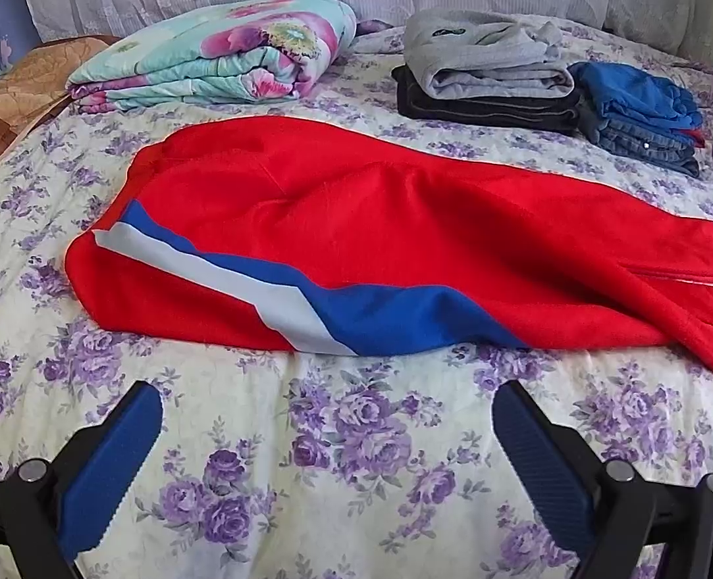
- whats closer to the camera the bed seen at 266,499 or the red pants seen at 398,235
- The bed, by the look of it.
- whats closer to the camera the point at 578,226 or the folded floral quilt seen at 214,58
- The point at 578,226, by the look of it.
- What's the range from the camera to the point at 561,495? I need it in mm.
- The camera is 72 millimeters from the point at 561,495.
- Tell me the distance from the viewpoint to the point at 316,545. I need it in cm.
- About 14.4 centimeters.
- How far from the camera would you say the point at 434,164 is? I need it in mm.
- Maybe 337 millimeters.
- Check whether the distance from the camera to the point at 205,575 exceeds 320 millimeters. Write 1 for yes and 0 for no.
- 0
